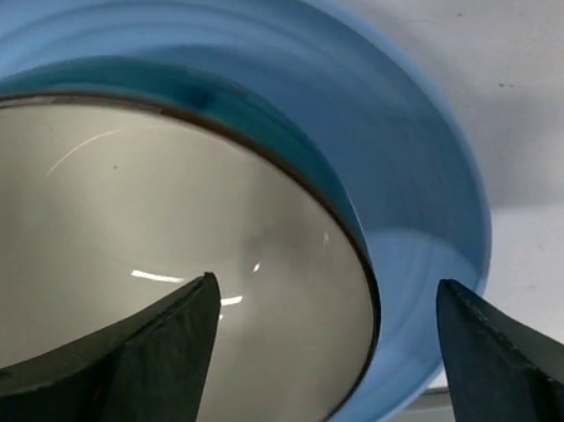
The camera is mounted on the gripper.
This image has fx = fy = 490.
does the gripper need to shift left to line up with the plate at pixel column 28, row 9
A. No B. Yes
B
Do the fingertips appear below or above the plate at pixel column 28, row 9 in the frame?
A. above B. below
B
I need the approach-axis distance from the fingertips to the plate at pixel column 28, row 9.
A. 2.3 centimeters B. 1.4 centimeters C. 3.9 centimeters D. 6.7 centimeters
C
